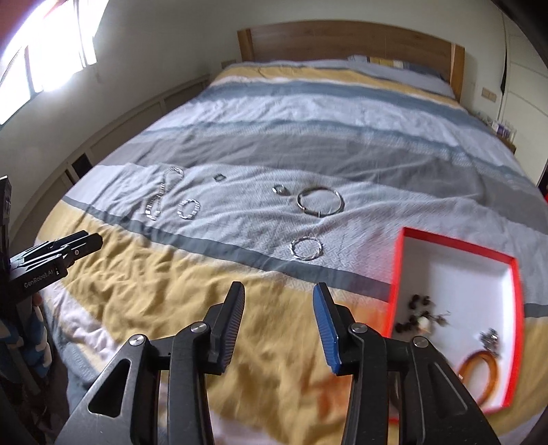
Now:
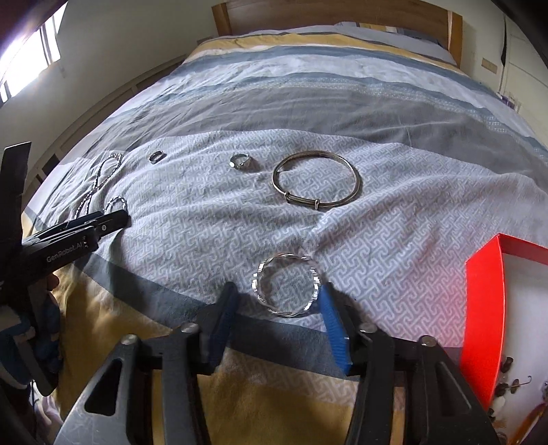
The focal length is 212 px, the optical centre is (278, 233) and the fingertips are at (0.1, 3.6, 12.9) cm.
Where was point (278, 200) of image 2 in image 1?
[300, 212]
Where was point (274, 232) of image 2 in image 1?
[298, 226]
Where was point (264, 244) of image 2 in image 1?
[293, 231]
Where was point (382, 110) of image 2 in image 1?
[366, 157]
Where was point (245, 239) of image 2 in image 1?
[284, 228]
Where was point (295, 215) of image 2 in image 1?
[308, 219]
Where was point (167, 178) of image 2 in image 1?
[233, 193]
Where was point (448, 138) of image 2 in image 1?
[407, 176]
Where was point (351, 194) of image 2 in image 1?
[337, 210]
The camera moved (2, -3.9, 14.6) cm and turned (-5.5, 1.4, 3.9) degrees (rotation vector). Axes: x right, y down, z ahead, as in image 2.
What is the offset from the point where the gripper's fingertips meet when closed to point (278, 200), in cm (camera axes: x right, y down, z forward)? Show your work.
In image 1: (300, 212)
Lens distortion: too large to triangulate
Depth ≈ 15.0 cm
Right of the camera = (x - centre x) × depth / focal length = (278 - 278) × 15.0 / 212 = 0.0 cm
Down from the camera = (y - centre y) × depth / focal length = (200 - 233) × 15.0 / 212 = -2.3 cm
Offset = (right, down, depth) - fingertips = (0.0, -2.3, 15.0) - (0.1, 3.6, 12.9) = (-0.1, -5.9, 2.1) cm
Between the fingers? no
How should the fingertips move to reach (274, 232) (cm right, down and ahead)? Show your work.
In image 1: (298, 226)
Lens distortion: small
Without the rotation = (298, 226) rotated by (5.5, -1.4, -3.9) degrees = (292, 204)
Disparity in y = 204 - 232 = -28 px
Pixels from centre = 204 - 233 = -29 px
Depth = (focal length × move down - pixels from centre × move ahead) / disparity = (212 × (-3.9) - (-29) × 14.6) / (-28) = (-826.8 - (-423.4)) / (-28) = -403.4 / (-28) = 14.4 cm
Right of the camera = (x - centre x) × depth / focal length = (274 - 278) × 14.4 / 212 = -0.3 cm
Down from the camera = (y - centre y) × depth / focal length = (232 - 233) × 14.4 / 212 = -0.1 cm
Offset = (right, down, depth) - fingertips = (-0.3, -0.1, 14.4) - (0.1, 3.6, 12.9) = (-0.4, -3.7, 1.5) cm
Between the fingers? no
